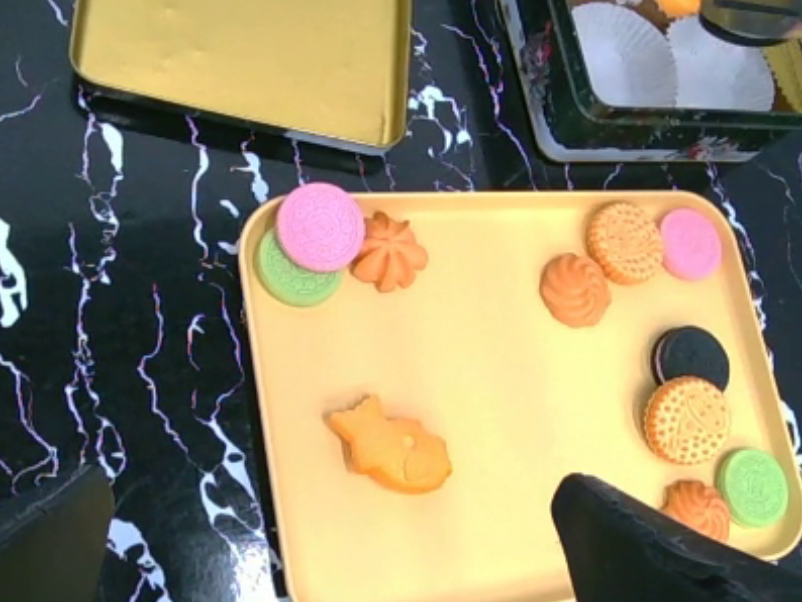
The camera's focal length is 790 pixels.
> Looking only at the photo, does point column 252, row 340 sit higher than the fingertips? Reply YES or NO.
YES
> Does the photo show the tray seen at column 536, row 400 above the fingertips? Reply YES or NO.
YES
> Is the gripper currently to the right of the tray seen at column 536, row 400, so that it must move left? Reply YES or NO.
NO
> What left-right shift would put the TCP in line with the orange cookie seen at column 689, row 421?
18.8cm right
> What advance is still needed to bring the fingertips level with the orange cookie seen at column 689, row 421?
about 18.4cm
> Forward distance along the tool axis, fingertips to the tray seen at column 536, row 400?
about 18.8cm
